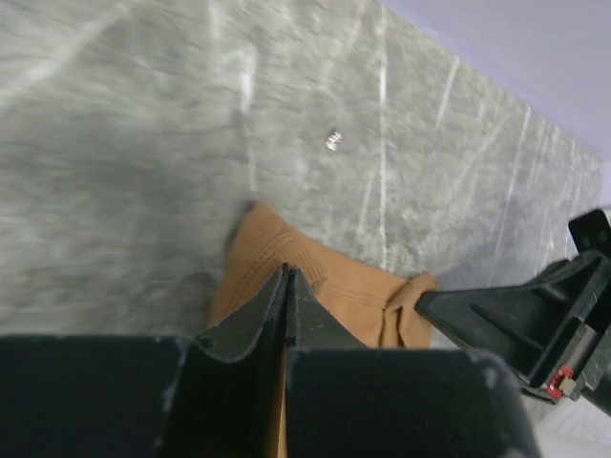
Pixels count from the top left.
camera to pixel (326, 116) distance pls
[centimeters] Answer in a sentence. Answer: The range from the camera to pixel (326, 116) is 20.9 cm.
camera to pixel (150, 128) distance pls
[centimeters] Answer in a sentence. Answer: The range from the camera to pixel (150, 128) is 15.0 cm.
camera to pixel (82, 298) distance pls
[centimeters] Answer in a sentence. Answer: The range from the camera to pixel (82, 298) is 14.0 cm.
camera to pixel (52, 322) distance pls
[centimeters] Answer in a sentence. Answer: The range from the camera to pixel (52, 322) is 13.4 cm.
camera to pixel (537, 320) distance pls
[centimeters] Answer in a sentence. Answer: The range from the camera to pixel (537, 320) is 24.1 cm.
